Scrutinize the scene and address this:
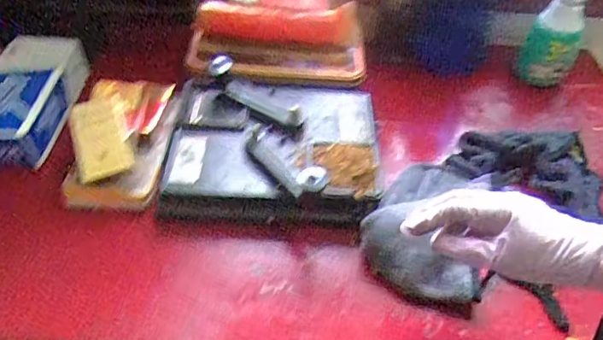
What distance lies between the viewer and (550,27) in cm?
69.4

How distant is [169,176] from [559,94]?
1.923 ft

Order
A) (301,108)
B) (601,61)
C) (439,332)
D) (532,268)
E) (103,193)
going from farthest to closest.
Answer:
(601,61) > (301,108) > (103,193) > (439,332) > (532,268)

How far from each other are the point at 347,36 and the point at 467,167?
248mm

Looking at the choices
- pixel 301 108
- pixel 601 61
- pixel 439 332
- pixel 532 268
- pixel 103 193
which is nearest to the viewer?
pixel 532 268

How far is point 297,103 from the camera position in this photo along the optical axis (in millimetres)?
636

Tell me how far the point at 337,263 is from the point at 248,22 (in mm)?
340

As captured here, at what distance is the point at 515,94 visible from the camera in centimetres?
74.9

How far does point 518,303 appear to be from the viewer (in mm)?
507

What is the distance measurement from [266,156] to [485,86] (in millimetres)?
352

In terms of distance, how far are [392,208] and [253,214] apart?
15.2cm

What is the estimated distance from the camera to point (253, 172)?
22.43 inches

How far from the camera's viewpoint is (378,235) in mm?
527

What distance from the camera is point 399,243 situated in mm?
521

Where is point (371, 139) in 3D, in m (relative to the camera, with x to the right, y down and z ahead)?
(0.084, -0.037, 0.618)

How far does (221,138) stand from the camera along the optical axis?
602 millimetres

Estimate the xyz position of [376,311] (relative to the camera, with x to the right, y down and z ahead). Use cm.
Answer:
(7.4, 14.1, 51.0)

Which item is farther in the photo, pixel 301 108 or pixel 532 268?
pixel 301 108

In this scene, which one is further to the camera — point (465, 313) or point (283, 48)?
point (283, 48)

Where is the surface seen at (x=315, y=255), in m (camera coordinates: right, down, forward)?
(0.015, 0.092, 0.555)

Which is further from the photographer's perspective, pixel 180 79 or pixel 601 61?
pixel 601 61

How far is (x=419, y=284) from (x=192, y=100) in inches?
14.43

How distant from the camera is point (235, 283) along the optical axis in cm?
52.0
